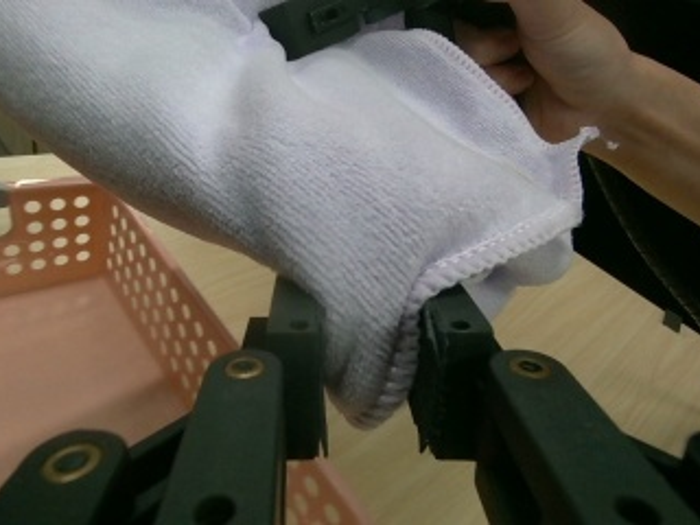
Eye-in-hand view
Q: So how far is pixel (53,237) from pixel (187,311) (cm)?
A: Pixel (53,237) and pixel (187,311) are 12.6 centimeters apart.
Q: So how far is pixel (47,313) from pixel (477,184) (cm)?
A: Pixel (47,313) and pixel (477,184) are 32.5 centimeters apart.
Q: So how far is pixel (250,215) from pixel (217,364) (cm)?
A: Pixel (250,215) and pixel (217,364) are 3.2 centimeters apart.
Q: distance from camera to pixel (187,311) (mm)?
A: Pixel (187,311) is at a depth of 276 millimeters.
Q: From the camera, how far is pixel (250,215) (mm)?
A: Looking through the camera, pixel (250,215) is about 91 millimeters away.
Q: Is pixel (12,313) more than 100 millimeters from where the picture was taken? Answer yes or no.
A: yes
